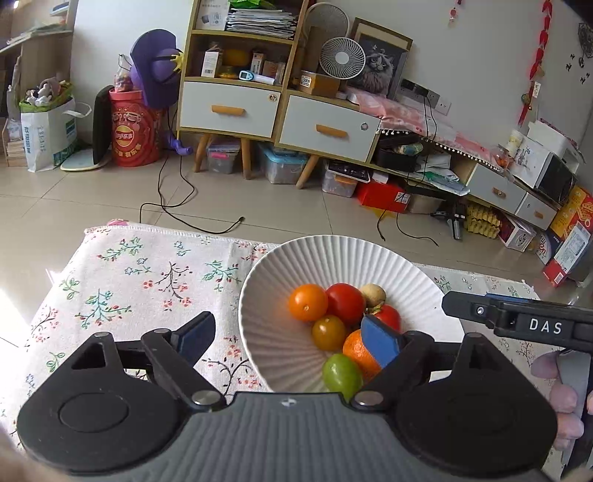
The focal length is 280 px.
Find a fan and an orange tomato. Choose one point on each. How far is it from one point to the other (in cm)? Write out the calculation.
Fan: pixel (343, 59), depth ~ 82.5 cm
Orange tomato: pixel (307, 301), depth ~ 20.1 cm
Gap in the image plane ~ 77.8 cm
Depth gap = 82.5 - 20.1 = 62.4 cm
Distance = sqrt(gap in the image plane**2 + depth gap**2) = sqrt(77.8**2 + 62.4**2) = 99.7 cm
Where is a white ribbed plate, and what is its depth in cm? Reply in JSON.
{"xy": [285, 357], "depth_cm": 18.1}
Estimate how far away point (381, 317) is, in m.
0.212
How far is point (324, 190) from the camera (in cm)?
112.0
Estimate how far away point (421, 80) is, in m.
0.977
